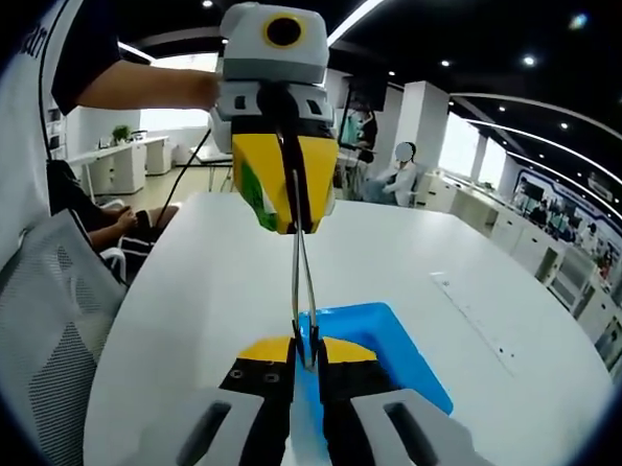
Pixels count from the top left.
Distance (the surface at (462, 87), the surface at (372, 106)): 304 cm
the surface at (372, 106) depth value: 158 cm
the surface at (255, 359) distance from the surface at (169, 249): 38 cm
the surface at (169, 249) depth (from camera): 36 cm
measured depth of the surface at (365, 121): 212 cm
